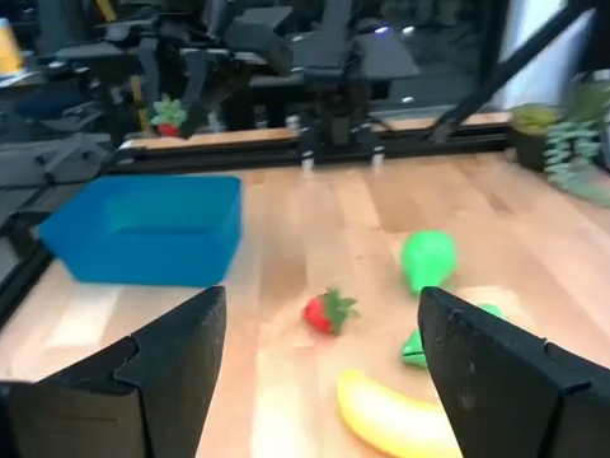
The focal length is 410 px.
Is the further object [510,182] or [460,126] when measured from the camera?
[460,126]

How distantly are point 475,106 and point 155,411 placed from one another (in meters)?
0.652

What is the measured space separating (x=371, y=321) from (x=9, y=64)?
1.981m

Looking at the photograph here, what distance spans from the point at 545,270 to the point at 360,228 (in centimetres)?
19.2

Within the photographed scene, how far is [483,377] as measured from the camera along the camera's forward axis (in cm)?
7.8

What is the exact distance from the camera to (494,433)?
0.074 meters

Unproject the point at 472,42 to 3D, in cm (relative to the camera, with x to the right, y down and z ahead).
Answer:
(136.7, -152.8, 343.2)

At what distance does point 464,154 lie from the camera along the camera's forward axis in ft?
2.132

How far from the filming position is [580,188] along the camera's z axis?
529mm

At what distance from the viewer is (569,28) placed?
584 millimetres

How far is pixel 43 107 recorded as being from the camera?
2.821 meters

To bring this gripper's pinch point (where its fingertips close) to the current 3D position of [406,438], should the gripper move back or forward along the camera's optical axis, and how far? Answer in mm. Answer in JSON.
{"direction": "forward", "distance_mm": 138}

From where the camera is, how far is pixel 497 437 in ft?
0.243

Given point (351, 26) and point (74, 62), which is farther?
point (74, 62)

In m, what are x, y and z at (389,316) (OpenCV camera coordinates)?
(0.074, 0.077, 0.364)

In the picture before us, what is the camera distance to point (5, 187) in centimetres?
253.3

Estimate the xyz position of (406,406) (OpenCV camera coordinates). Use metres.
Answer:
(0.063, 0.110, 0.257)

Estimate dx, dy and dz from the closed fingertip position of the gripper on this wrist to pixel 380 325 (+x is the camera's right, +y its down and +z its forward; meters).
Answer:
(0.059, 0.062, 0.246)

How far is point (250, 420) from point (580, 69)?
25.30 inches

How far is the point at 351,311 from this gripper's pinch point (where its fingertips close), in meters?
0.270

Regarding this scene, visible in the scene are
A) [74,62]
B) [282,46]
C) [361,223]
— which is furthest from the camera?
[74,62]

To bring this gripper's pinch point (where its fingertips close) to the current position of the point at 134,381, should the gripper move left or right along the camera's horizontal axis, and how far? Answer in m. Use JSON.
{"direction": "left", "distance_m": 0.030}

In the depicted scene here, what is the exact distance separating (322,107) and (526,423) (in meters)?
0.592

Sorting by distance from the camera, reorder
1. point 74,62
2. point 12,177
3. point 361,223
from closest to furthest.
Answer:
point 361,223 → point 74,62 → point 12,177

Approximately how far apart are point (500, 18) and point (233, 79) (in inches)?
136.41

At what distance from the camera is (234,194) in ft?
1.549

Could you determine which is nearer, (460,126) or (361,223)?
(361,223)
